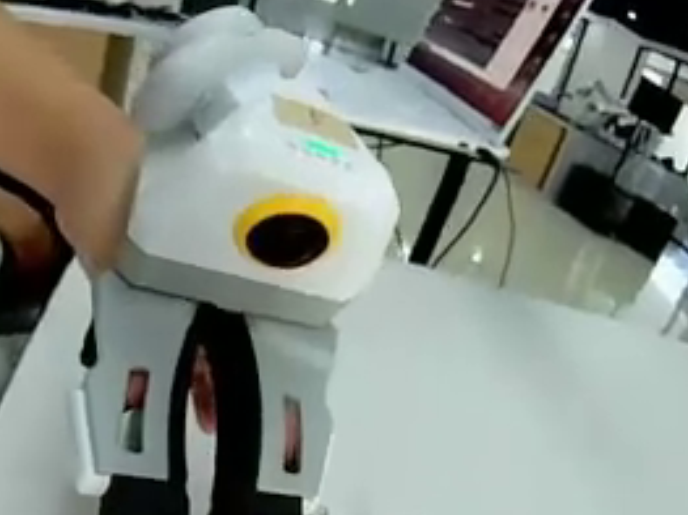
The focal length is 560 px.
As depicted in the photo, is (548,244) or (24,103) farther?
(548,244)

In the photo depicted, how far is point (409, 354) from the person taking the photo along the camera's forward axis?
0.474 m

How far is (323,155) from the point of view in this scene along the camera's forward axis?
140 mm

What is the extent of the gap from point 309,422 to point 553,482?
304 millimetres

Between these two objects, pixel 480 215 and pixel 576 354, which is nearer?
pixel 576 354

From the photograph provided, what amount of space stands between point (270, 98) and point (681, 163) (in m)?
6.022

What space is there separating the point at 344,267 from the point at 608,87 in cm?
641.7

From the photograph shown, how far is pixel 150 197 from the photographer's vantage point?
0.143m

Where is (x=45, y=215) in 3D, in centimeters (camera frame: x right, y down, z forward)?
(-45.4, -7.5, 76.7)

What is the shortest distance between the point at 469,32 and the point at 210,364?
0.705m

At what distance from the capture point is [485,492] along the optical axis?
0.353 metres

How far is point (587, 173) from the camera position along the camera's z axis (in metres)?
4.771

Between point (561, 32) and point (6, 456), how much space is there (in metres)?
0.661

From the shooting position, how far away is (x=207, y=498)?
0.273 m

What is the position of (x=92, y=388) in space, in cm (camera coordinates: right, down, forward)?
(-7.0, 3.6, 14.1)

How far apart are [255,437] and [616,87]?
646.4 centimetres

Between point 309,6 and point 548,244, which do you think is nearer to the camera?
point 548,244

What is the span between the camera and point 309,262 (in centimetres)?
15.6

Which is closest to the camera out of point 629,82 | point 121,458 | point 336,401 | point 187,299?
point 121,458

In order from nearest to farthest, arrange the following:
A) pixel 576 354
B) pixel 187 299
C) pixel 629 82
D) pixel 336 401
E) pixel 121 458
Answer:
pixel 121 458, pixel 187 299, pixel 336 401, pixel 576 354, pixel 629 82

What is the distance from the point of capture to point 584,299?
326.8cm

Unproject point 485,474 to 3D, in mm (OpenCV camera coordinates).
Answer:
(108, 151, 371)

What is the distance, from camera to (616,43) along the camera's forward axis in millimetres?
5400
